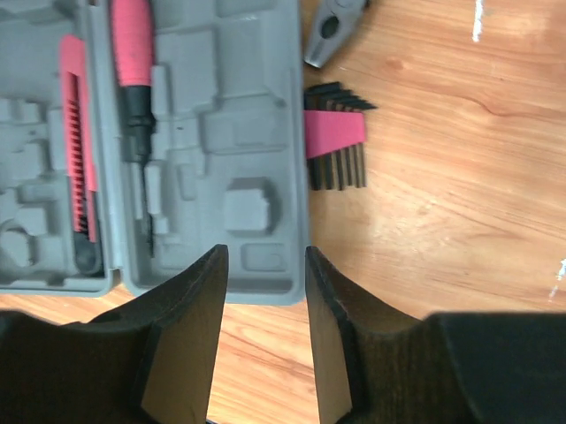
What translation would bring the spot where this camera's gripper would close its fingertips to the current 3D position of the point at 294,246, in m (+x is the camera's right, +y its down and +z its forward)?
(0.014, 0.001, 0.048)

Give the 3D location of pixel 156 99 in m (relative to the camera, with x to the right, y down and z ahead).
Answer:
(-0.076, -0.068, 0.209)

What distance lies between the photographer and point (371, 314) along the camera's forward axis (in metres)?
0.077

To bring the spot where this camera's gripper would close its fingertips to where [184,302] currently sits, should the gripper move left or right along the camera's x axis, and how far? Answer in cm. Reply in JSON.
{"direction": "left", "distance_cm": 1.8}

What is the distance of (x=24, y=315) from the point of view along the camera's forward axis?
0.036m

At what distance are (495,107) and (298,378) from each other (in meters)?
0.200

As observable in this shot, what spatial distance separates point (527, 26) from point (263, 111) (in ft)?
0.477

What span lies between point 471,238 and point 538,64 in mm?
97

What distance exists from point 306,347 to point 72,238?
0.172 metres

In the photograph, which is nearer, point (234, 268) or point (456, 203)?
point (456, 203)

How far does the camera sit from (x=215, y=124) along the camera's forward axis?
8.35 inches

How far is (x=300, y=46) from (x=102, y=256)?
18.1cm

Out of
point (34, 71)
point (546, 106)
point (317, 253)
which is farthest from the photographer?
point (34, 71)

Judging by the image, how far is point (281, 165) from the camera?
0.201 metres

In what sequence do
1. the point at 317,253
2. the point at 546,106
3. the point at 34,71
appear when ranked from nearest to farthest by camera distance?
the point at 317,253 → the point at 546,106 → the point at 34,71

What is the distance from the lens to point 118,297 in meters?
0.251

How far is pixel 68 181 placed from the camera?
0.235 metres

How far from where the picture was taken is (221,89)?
20.7 centimetres

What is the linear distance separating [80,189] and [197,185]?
0.082 m

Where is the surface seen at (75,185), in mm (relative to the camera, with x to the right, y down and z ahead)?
(-137, -16, 228)

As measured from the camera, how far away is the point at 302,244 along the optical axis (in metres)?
0.192

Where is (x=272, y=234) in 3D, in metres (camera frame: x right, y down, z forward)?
(-0.004, 0.014, 0.200)

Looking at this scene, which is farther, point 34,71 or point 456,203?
point 34,71

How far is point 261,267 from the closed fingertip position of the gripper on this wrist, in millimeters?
58

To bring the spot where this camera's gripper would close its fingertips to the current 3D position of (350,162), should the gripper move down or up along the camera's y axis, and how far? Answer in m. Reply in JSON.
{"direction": "up", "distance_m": 0.047}

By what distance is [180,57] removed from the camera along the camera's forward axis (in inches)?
8.01
